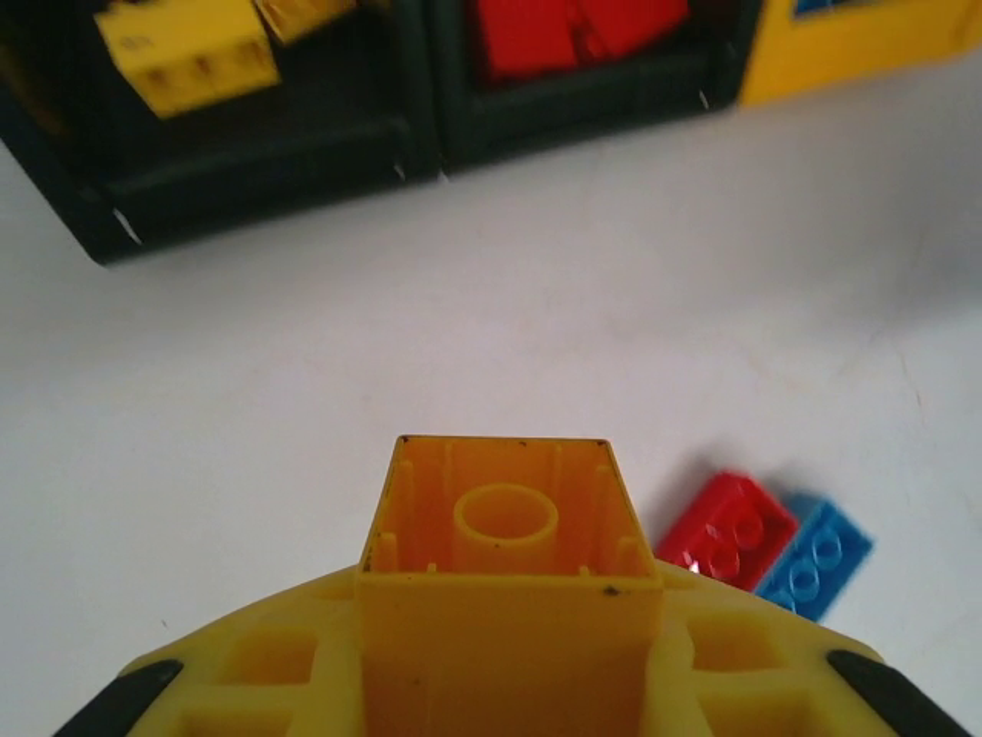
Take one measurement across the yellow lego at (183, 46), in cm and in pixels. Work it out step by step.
Real span ≈ 4.7 cm
Edge pixels: (119, 67), (259, 23)
Span in the image = √((259 - 119)² + (67 - 23)²) = 147 px
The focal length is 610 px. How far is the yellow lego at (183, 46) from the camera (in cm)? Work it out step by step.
Depth = focal length · real span / span in the image = 610 · 4.7 / 147 = 19.5 cm
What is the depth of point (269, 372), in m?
0.231
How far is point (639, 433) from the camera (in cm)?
25.5
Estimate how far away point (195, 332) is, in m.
0.227
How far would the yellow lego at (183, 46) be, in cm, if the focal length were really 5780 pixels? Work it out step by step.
Depth = focal length · real span / span in the image = 5780 · 4.7 / 147 = 184.8 cm
